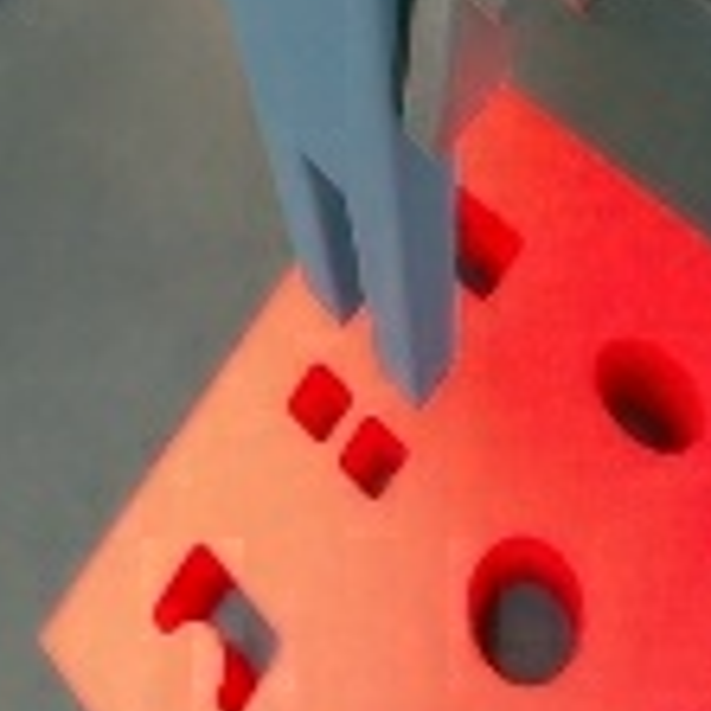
Question: From this vantage point, how far off is the surface at (707, 451)? (Unit: cm) Reply in plain English.
Answer: Looks like 33.2 cm.

Question: What's the range from the camera to the surface at (259, 592)? (Unit: cm) Reply in plain English.
Answer: 33.9 cm.

Question: Tell me how far into the scene the surface at (48, 35) sits, measured from the camera. (Unit: cm) Reply in plain English.
Answer: Around 48.0 cm.

Question: Tell me how far into the scene the surface at (419, 650) sits, measured from the camera. (Unit: cm) Reply in plain English.
Answer: Approximately 32.8 cm.

